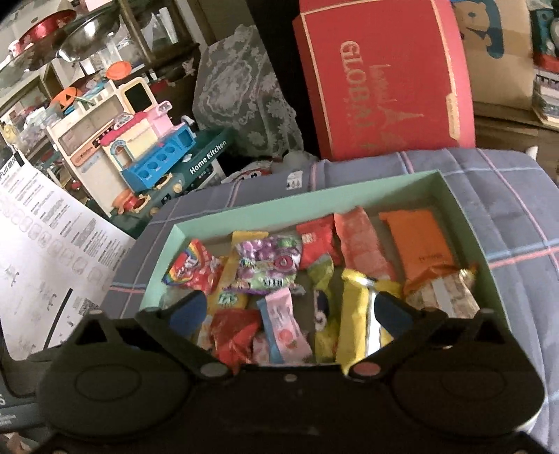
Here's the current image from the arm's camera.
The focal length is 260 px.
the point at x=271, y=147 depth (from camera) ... 94 cm
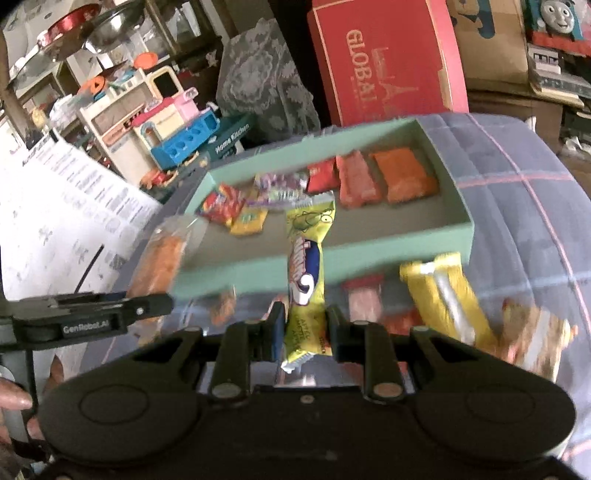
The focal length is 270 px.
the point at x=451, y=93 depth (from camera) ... 48 cm
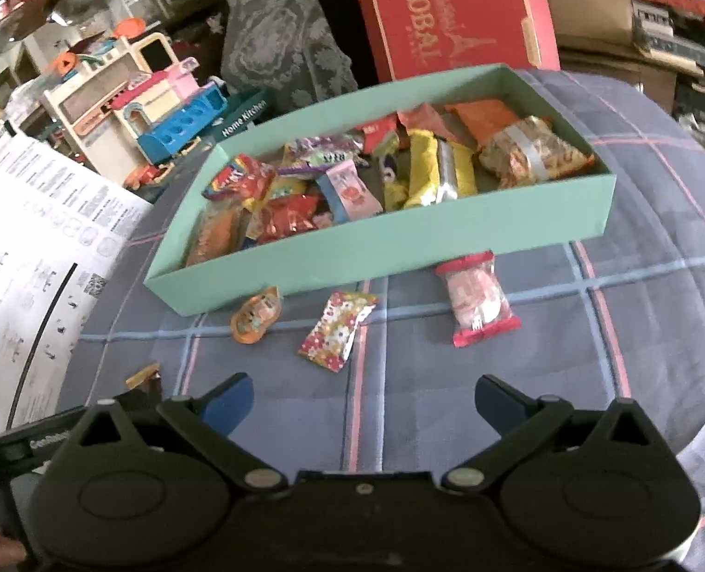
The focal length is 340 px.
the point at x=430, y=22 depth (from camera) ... 47 cm
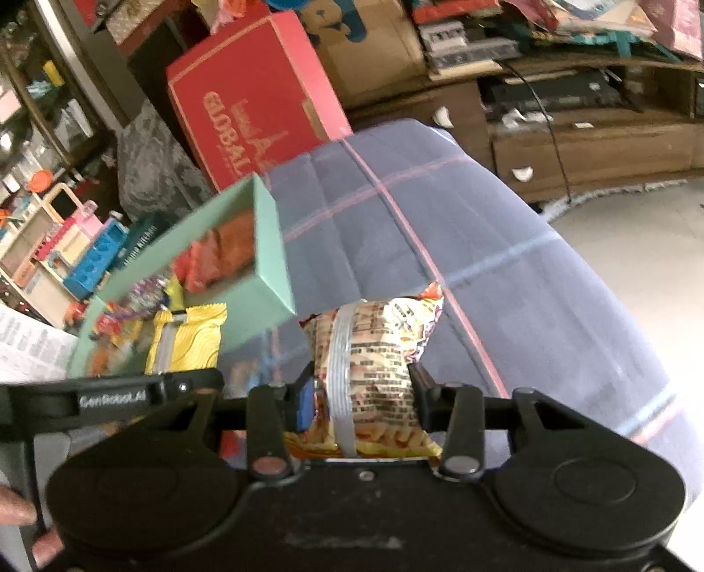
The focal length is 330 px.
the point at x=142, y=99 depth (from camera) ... 96 cm
